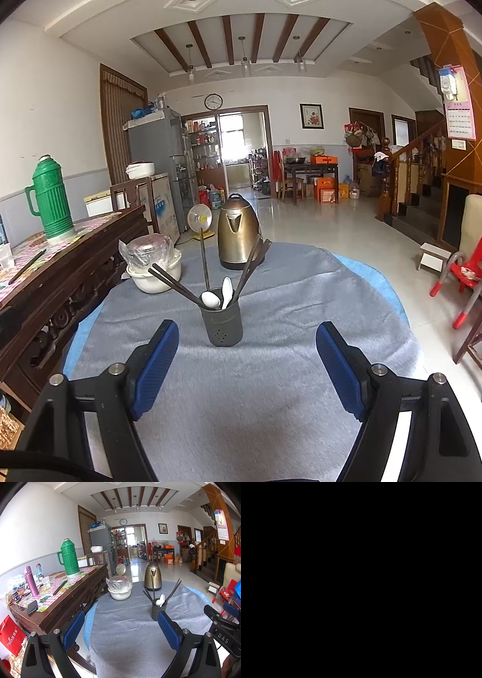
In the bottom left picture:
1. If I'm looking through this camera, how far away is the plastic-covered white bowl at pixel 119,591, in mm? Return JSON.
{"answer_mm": 638}
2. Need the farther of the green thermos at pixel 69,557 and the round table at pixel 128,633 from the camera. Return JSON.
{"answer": "green thermos"}
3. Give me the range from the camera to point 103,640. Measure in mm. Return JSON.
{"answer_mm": 369}
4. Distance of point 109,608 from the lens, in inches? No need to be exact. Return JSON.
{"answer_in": 24}
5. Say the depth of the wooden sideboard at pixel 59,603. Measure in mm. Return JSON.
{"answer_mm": 354}
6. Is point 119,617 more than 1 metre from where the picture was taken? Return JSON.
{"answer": false}
